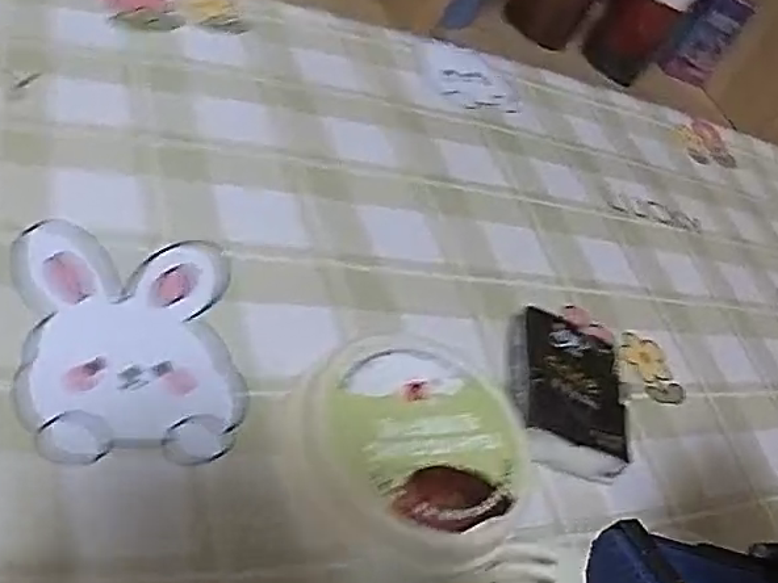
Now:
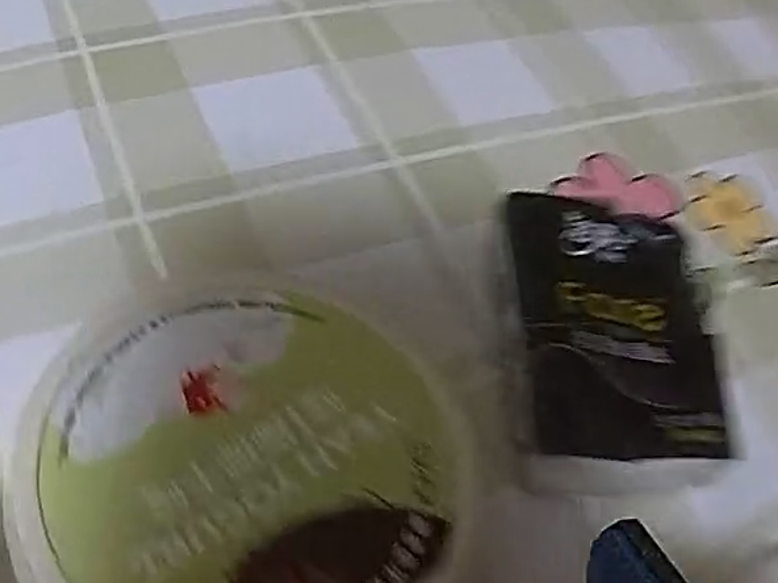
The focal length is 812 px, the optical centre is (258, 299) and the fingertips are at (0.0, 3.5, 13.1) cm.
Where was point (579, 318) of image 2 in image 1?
[556, 373]
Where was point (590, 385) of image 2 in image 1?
[558, 404]
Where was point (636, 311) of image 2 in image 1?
[585, 381]
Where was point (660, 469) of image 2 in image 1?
[588, 456]
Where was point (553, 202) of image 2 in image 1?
[550, 317]
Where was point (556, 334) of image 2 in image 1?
[544, 376]
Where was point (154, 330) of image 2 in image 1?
[394, 354]
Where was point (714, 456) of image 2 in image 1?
[618, 459]
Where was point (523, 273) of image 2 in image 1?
[530, 345]
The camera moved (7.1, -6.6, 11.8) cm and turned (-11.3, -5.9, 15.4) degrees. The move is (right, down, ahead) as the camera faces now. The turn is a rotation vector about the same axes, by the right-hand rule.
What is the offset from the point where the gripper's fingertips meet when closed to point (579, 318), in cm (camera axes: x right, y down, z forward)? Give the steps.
In image 1: (556, 373)
Lens distortion: large, but it has little effect on this depth
Without the rotation = (556, 373) rotated by (11.3, 5.9, -15.4) degrees = (646, 115)
Parallax in y = 115 - 318 = -203 px
Pixels from centre = 115 - 299 = -184 px
Depth = (focal length · move down - pixels from centre · move ahead) / parallax = (812 · (-6.6) - (-184) · 11.8) / (-203) = (-5359.2 - (-2171.2)) / (-203) = -3188 / (-203) = 15.7 cm
Right of the camera ≈ 6.6 cm
Down from the camera ≈ 0.4 cm
Offset = (right, down, depth) - fingertips = (6.6, 0.4, 15.7) - (0.0, 3.5, 13.1) = (6.6, -3.1, 2.6) cm
Between the fingers? no
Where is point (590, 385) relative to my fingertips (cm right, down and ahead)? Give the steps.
In image 1: (558, 404)
Lens distortion: large, but it has little effect on this depth
Without the rotation = (558, 404) rotated by (11.3, 5.9, -15.4) degrees = (654, 147)
Parallax in y = 147 - 385 = -238 px
Pixels from centre = 147 - 299 = -152 px
Depth = (focal length · move down - pixels from centre · move ahead) / parallax = (812 · (-6.6) - (-152) · 11.8) / (-238) = (-5359.2 - (-1793.6)) / (-238) = -3565.6 / (-238) = 15.0 cm
Right of the camera ≈ 6.6 cm
Down from the camera ≈ 1.7 cm
Offset = (right, down, depth) - fingertips = (6.6, 1.7, 15.0) - (0.0, 3.5, 13.1) = (6.6, -1.8, 1.9) cm
Between the fingers? no
